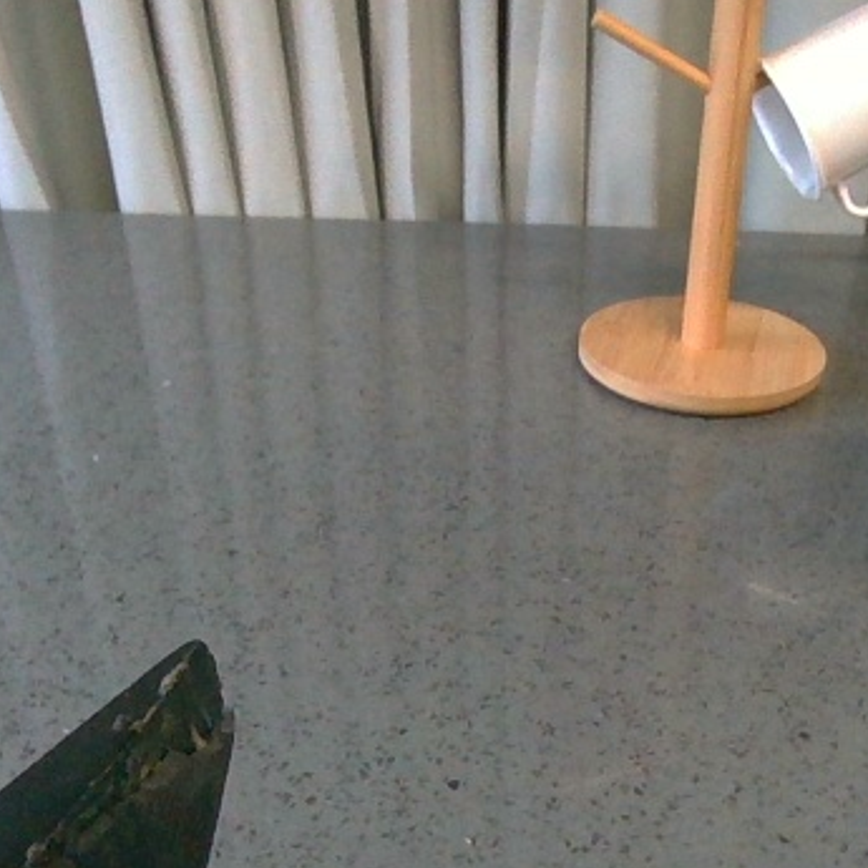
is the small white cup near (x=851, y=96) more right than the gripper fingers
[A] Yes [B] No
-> [A]
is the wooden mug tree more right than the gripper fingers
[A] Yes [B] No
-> [A]
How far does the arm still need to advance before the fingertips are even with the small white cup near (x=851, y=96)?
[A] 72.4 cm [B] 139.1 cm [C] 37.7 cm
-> [C]
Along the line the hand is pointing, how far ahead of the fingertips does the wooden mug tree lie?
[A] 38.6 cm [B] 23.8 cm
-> [A]
